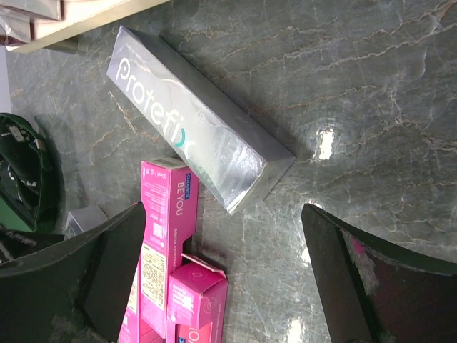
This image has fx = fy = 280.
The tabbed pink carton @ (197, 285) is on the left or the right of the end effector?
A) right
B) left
B
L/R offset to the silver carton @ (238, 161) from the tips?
Right: 9 millimeters
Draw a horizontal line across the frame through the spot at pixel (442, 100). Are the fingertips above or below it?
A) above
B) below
B
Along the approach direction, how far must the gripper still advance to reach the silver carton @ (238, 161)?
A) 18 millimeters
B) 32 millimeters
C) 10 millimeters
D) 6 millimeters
B
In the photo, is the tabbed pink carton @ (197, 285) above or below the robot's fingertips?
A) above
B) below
B
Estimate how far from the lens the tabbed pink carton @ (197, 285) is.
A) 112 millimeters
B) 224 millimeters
B
